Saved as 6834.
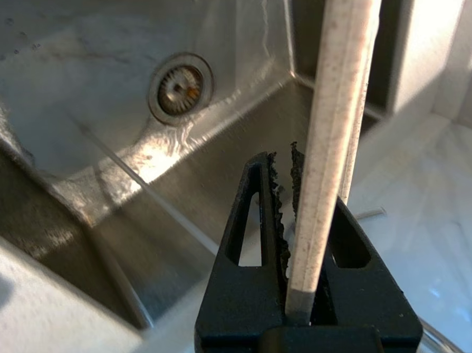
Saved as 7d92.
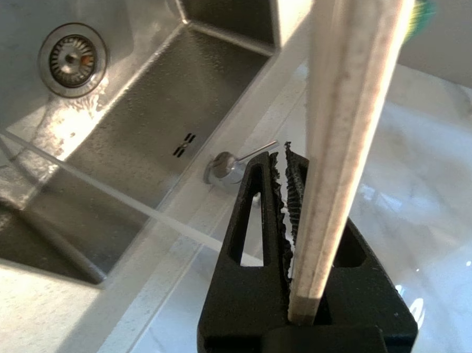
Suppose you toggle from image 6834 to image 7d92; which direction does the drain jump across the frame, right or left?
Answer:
left
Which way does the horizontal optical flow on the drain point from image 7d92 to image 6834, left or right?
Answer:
right
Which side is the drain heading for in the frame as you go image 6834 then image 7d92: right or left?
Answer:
left
